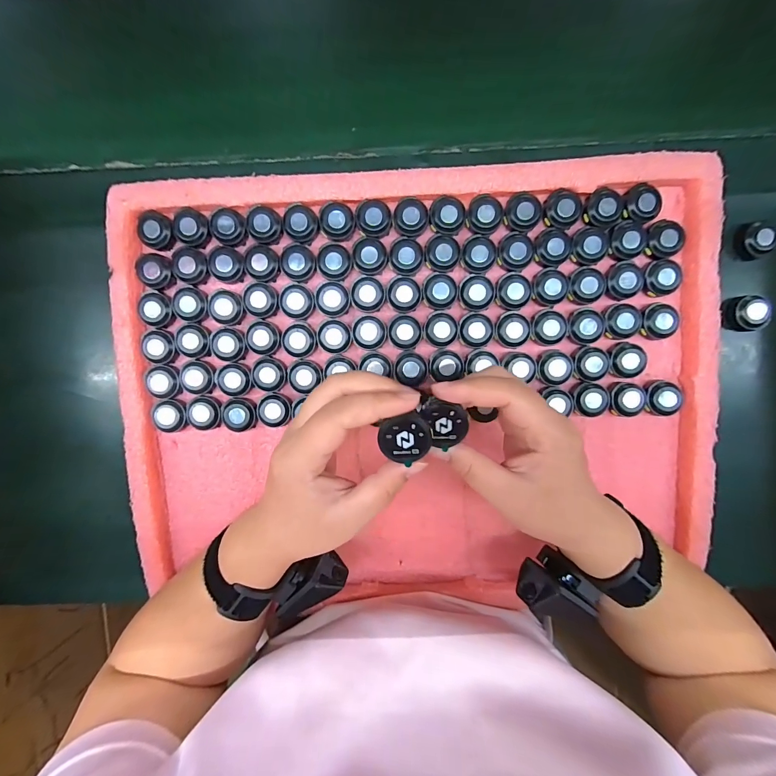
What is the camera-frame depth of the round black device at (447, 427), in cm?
20.4
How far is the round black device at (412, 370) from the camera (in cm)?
30.1
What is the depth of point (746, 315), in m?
0.29
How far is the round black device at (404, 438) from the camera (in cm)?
19.1
